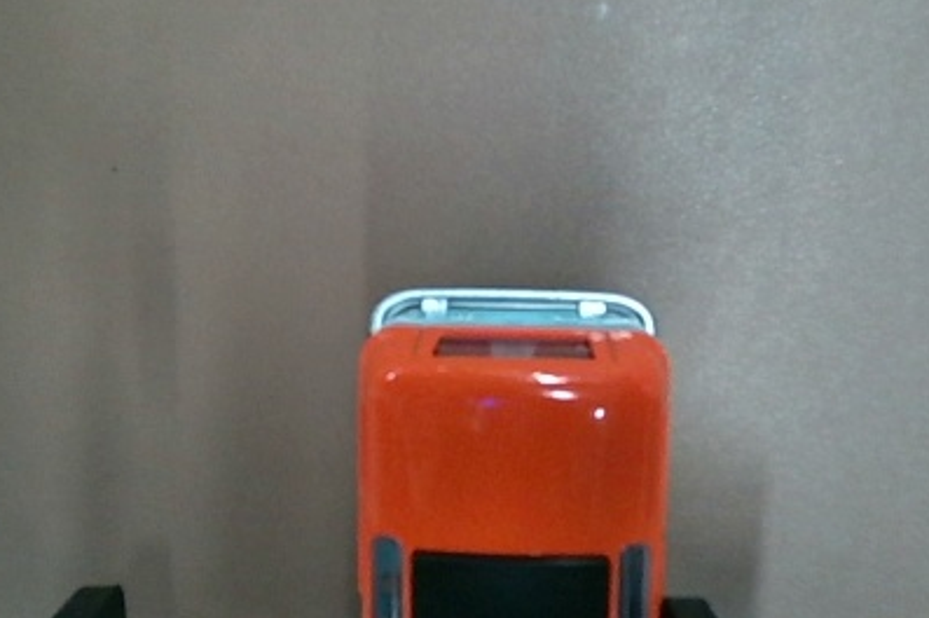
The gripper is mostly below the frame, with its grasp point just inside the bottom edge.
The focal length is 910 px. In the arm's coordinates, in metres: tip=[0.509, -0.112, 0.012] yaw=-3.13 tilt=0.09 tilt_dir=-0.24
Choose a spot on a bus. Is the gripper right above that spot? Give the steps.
Bus: at (508, 591)
Going straight down, the gripper lands at: (402, 616)
Error right in the picture ≈ 0.019 m
Error up in the picture ≈ 0.018 m
Picture right, in the arm's axes = (cos(yaw), sin(yaw)) = (cos(-3.13), sin(-3.13)) = (-1.000, -0.012)
Picture up, in the arm's axes = (-sin(yaw), cos(yaw)) = (0.012, -1.000)
Move = error right · picture right + error up · picture up = 0.019 · (-1.000, -0.012) + 0.018 · (0.012, -1.000) = (-0.019, -0.018) m
New position = tip + move = (0.509, -0.112) + (-0.019, -0.018) = (0.490, -0.130) m
Distance to move = √((-0.019)² + (-0.018)²) = 0.026 m
Lined up (within 0.02 m)? 0.026 ≥ 0.02, so no
